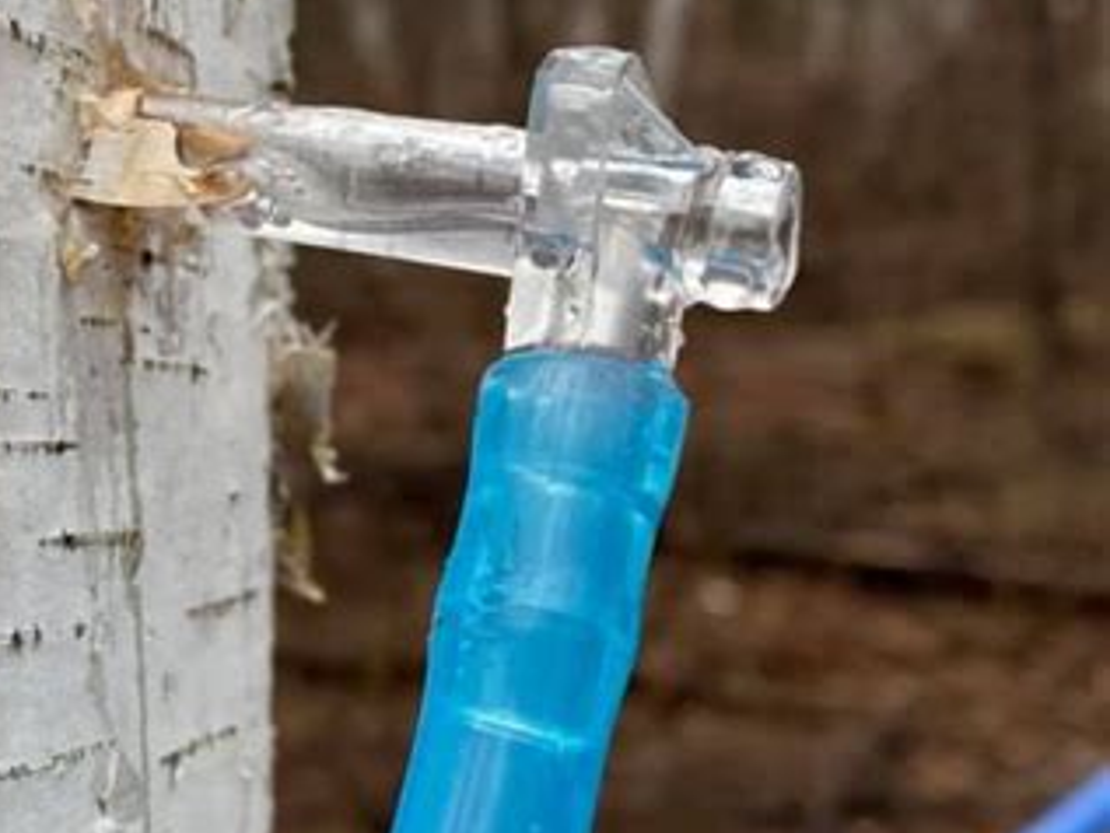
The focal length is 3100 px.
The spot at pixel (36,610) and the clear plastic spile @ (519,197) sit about 4.0 cm from each other.
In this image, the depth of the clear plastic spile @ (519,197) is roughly 19.3 cm.
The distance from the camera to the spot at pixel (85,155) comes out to 20.1 cm.
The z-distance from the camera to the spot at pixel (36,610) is 19.6 cm.
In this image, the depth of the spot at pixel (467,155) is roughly 19.6 cm.
